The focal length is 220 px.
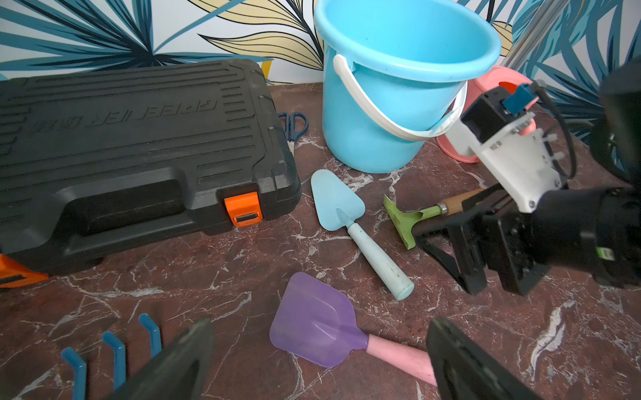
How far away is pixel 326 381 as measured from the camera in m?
0.227

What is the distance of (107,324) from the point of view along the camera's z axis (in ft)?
0.770

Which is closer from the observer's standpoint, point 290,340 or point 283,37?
point 290,340

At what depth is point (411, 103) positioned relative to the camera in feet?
0.822

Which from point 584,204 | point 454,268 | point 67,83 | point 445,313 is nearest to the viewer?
point 584,204

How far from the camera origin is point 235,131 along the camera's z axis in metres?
0.291

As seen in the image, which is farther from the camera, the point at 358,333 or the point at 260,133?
the point at 260,133

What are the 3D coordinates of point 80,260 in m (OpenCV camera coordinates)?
(-0.247, 0.059, 0.231)

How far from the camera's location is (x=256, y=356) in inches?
9.13

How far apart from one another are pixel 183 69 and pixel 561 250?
19.17 inches

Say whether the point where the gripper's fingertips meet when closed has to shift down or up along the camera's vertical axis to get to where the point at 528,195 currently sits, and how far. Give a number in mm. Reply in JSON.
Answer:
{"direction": "up", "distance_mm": 53}

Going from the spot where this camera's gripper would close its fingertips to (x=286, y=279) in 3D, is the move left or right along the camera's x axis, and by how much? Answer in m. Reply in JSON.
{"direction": "left", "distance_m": 0.041}

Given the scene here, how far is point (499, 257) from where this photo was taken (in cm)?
17.8

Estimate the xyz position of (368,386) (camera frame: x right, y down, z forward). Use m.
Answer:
(0.049, 0.179, 0.228)

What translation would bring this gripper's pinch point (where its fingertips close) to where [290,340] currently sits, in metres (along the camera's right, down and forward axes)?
(-0.029, 0.084, 0.133)

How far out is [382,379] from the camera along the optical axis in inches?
9.14

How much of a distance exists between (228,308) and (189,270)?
0.066 metres

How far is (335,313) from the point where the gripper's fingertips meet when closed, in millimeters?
175

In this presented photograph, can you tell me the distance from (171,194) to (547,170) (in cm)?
37.2

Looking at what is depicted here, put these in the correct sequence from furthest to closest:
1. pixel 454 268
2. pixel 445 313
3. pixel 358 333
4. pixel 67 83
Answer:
pixel 67 83 > pixel 445 313 > pixel 358 333 > pixel 454 268

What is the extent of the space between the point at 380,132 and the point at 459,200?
162 millimetres

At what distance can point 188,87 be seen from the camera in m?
0.332

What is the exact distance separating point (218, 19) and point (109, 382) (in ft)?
1.660

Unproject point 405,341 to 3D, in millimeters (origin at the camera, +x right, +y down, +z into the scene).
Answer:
(96, 150, 251)

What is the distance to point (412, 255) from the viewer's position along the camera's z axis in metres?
0.307

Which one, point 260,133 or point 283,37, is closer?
point 260,133

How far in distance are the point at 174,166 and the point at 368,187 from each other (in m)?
0.266
